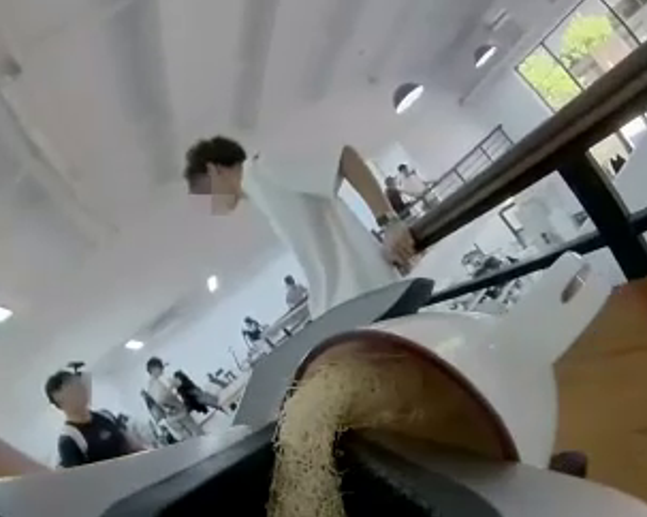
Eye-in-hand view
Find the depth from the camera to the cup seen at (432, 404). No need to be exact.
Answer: 0.1m
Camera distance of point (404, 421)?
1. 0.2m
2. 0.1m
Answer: 2
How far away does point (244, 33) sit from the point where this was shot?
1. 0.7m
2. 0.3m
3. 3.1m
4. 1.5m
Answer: 3
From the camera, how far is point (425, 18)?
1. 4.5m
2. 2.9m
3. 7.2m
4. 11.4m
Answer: 1
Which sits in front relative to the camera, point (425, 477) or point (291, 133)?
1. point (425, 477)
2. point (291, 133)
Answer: 1
